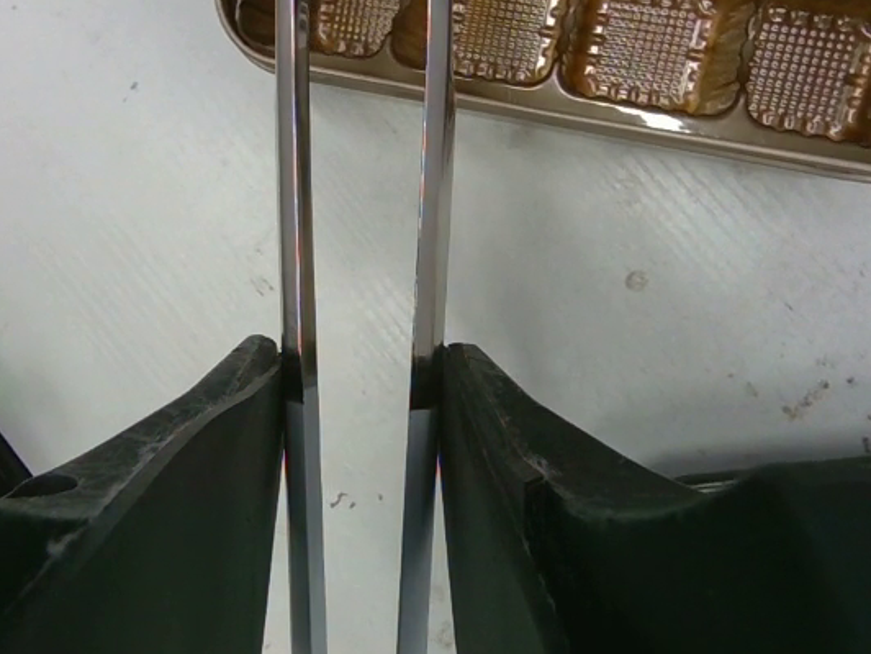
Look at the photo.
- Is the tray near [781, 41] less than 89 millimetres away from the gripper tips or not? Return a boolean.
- false
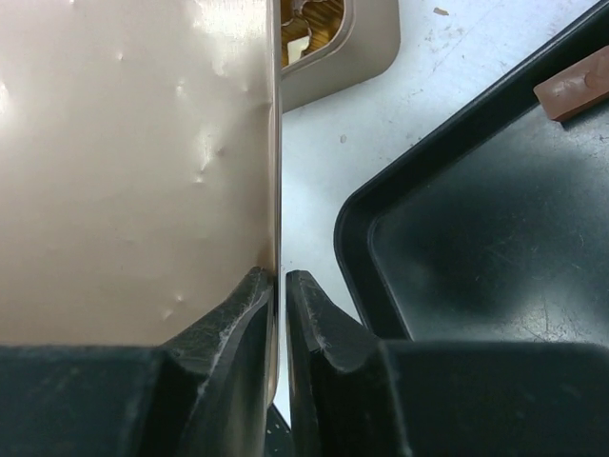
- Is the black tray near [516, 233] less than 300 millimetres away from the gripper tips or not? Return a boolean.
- true
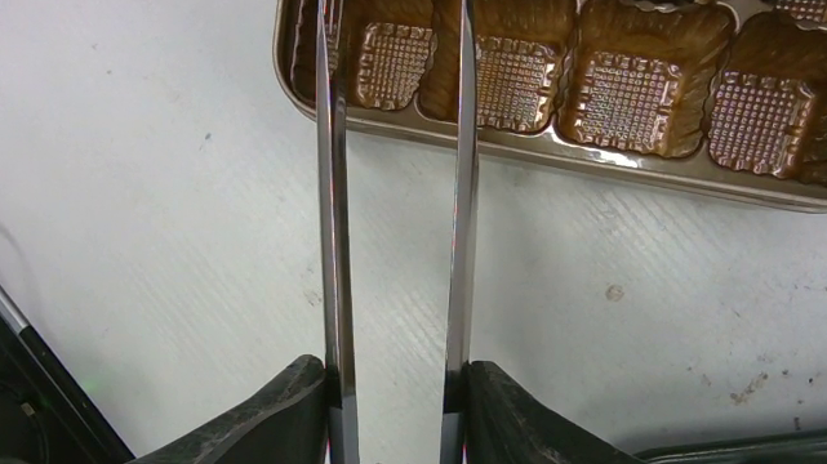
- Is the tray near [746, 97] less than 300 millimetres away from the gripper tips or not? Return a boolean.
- true
